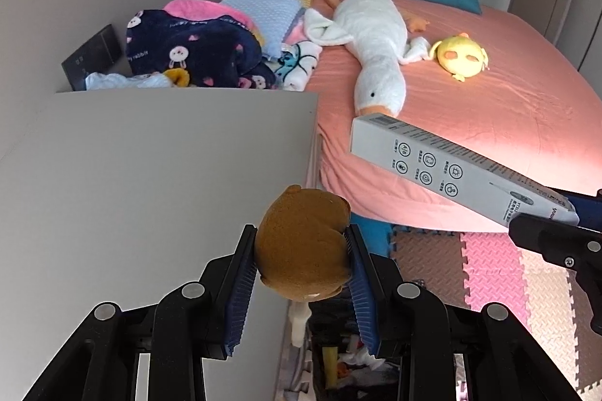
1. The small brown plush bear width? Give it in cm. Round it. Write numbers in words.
Three centimetres
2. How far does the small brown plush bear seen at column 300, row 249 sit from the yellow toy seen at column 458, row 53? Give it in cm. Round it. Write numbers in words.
One hundred four centimetres
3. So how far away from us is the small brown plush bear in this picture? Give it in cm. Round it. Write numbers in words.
Ten centimetres
